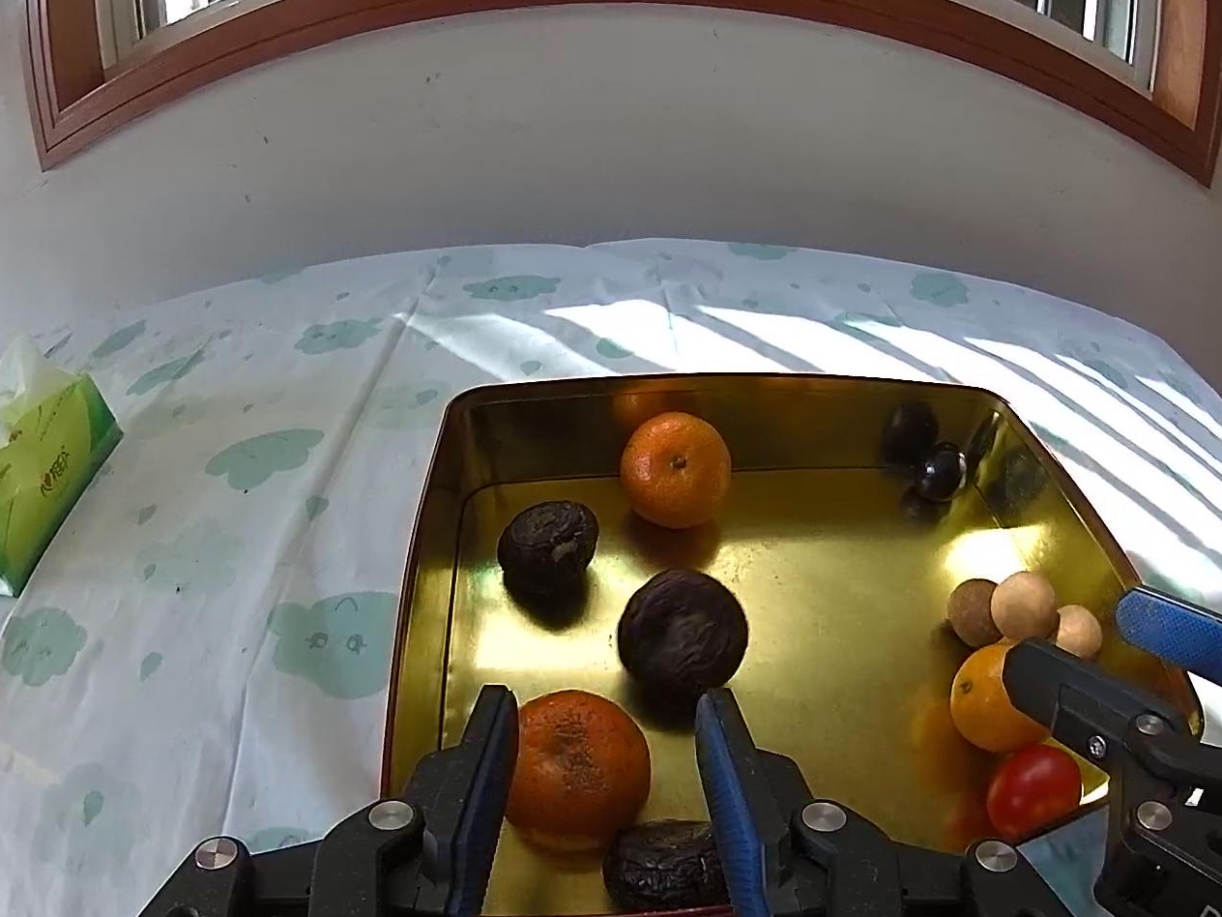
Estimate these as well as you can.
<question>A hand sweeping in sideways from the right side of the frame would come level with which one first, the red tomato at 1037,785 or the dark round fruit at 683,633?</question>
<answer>The red tomato.</answer>
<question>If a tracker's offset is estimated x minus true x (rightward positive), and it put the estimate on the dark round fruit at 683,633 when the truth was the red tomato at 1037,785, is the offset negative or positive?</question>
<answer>Negative.</answer>
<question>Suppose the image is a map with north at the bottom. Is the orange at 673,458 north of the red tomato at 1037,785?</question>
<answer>No.</answer>
